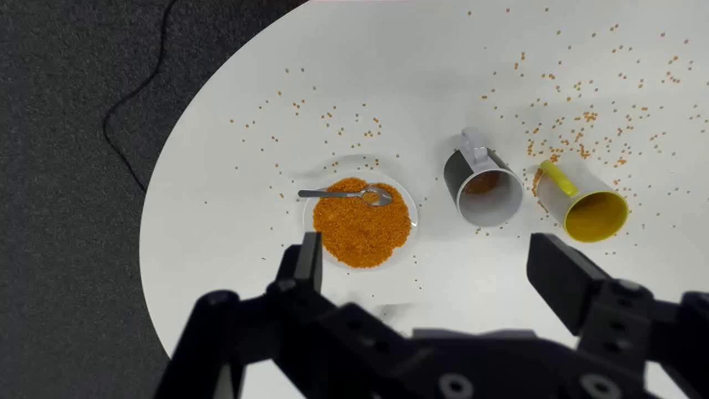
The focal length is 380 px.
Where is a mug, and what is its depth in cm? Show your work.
Location: (589, 216)
Opposite edges: (560, 223), (595, 176)
Span in the image = √((595 − 560)² + (223 − 176)²) = 59 px
Real span ≈ 8.3 cm
Depth = focal length × real span ÷ span in the image = 380 × 8.3 ÷ 59 = 53.5 cm
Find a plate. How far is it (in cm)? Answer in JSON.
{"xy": [373, 178], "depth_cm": 58.5}
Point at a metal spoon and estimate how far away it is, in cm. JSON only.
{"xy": [306, 193], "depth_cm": 58.4}
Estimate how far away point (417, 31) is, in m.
0.50
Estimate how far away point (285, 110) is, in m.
0.55
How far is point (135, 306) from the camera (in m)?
1.68
